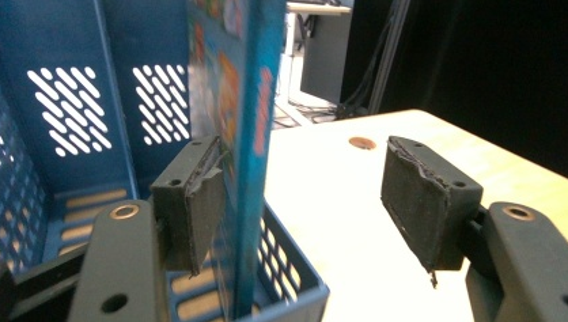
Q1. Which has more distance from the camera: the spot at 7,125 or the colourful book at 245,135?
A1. the spot at 7,125

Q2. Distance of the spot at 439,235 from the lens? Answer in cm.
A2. approx. 7.7 centimetres

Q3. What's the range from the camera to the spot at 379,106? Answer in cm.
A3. approx. 163.6 centimetres

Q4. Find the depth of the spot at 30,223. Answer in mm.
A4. approx. 249 millimetres

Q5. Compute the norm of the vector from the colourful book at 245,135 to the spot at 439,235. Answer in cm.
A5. approx. 6.6 centimetres

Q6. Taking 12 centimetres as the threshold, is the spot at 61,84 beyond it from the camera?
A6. yes

